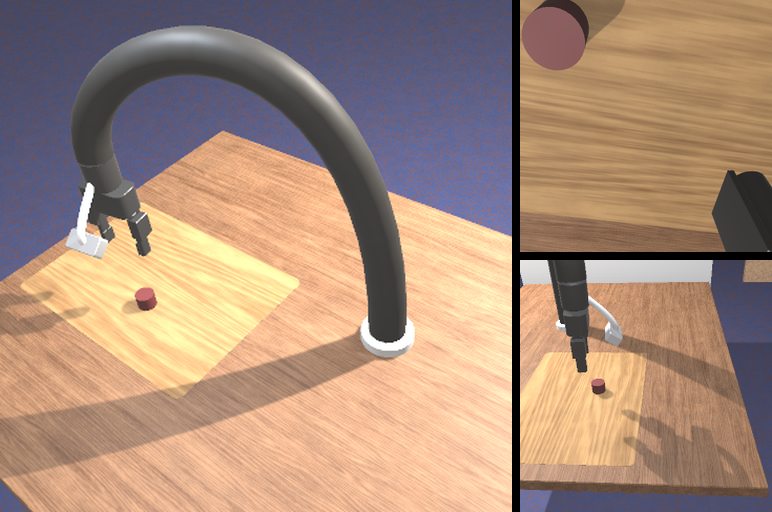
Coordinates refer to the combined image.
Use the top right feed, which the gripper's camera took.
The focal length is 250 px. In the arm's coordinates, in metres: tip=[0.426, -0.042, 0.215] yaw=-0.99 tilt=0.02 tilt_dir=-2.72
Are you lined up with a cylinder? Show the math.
Cylinder: pixel (556, 34)
Spot straight below the gripper: (613, 62)
Offset right in the image ≈ -0.033 m
Offset up in the image ≈ 0.029 m
Image right, in the arm's axes = (cos(yaw), sin(yaw)) = (cos(-0.99), sin(-0.99)) = (0.549, -0.836)
Image up, in the arm's axes = (-sin(yaw), cos(yaw)) = (0.836, 0.549)
Move = offset right × image right + offset up × image up = -0.033 × (0.549, -0.836) + 0.029 × (0.836, 0.549) = (0.006, 0.044) m
Goal = tip + move = (0.426, -0.042) + (0.006, 0.044) = (0.432, 0.002) m
Length of the move = √(0.006² + 0.044²) = 0.044 m
Lined up (within 0.02 m)? 0.044 ≥ 0.02, so no
